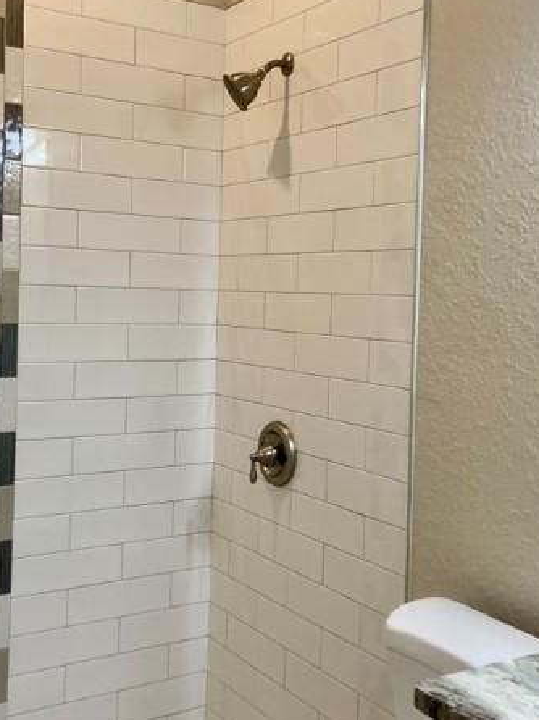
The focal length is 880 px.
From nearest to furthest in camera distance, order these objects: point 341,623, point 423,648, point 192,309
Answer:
1. point 423,648
2. point 341,623
3. point 192,309

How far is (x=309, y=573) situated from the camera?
7.32 ft

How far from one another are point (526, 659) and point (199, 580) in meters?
1.49

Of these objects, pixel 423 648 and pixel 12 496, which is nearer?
pixel 423 648

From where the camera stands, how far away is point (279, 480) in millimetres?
2309

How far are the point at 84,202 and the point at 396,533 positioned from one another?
3.86 feet

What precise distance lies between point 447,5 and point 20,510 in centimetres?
161

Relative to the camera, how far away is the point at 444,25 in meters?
1.81

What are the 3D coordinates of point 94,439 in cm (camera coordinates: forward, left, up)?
(242, 48, -22)

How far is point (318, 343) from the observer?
2.18m

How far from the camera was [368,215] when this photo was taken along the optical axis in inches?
79.2

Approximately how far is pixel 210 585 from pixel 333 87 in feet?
4.81

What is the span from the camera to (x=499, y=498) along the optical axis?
1713 millimetres

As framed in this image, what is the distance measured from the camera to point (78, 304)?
2359mm

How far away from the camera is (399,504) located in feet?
6.40

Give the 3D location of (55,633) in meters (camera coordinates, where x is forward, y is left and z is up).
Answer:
(2.41, 0.57, -0.73)

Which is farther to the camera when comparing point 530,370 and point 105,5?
point 105,5

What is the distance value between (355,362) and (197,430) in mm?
699

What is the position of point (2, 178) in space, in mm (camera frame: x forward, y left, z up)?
(2225, 677, 461)

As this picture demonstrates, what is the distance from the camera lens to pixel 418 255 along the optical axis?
1.88 metres

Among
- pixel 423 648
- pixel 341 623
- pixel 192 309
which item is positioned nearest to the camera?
pixel 423 648

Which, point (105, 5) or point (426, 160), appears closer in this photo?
point (426, 160)

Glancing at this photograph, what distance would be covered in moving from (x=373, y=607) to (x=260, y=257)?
3.12ft
